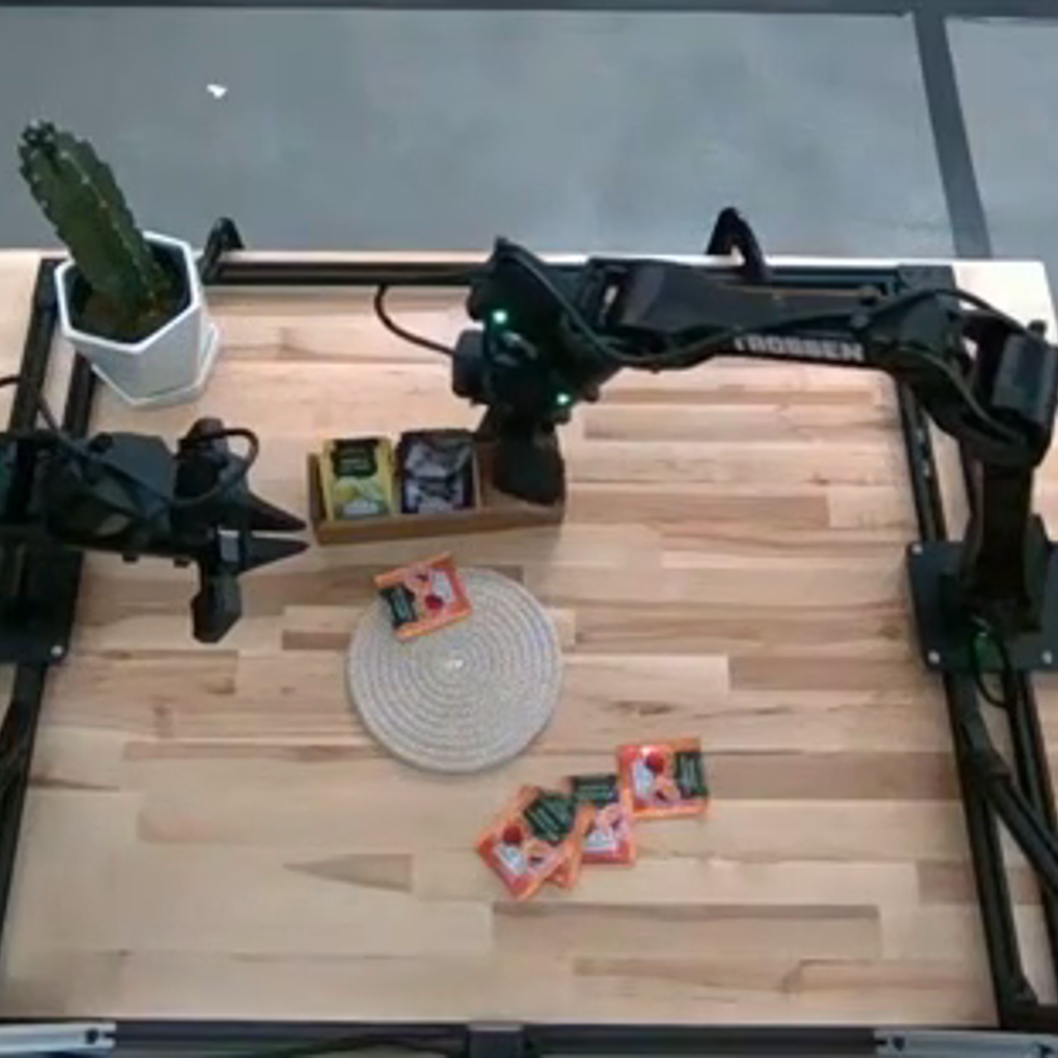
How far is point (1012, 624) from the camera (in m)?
0.935
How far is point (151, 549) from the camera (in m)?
0.826
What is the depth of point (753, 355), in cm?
76.3
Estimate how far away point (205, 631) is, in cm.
81.4
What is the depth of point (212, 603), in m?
0.804
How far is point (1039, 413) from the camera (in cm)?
69.4
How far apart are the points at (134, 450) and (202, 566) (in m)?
0.133
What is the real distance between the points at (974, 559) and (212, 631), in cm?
62.0
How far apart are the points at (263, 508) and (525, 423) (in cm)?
22.8
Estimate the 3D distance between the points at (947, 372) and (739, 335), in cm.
13.4
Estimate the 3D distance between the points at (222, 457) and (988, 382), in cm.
53.8
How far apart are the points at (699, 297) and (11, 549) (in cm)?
61.0
